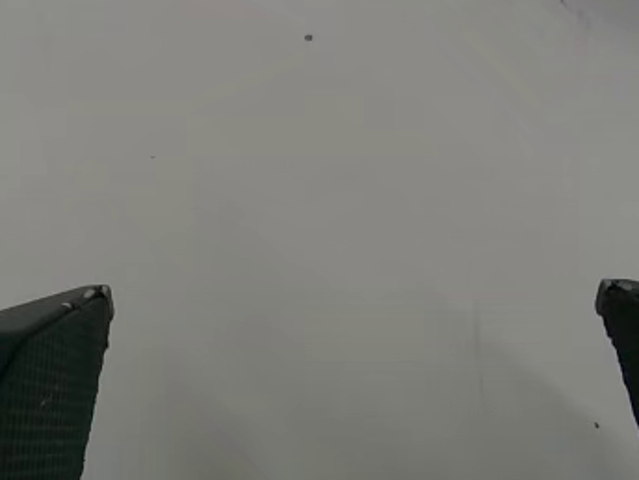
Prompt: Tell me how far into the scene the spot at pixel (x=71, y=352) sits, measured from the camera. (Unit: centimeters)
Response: 8.7 cm

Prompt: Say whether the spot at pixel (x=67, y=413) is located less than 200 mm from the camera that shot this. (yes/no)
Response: yes

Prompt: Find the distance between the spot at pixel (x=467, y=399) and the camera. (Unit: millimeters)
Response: 147 mm

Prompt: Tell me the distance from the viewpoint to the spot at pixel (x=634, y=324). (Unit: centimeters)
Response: 9.3 cm

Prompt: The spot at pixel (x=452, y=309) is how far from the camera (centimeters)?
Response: 16.3 cm

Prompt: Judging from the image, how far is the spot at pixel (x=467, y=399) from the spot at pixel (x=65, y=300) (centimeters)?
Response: 8.6 cm

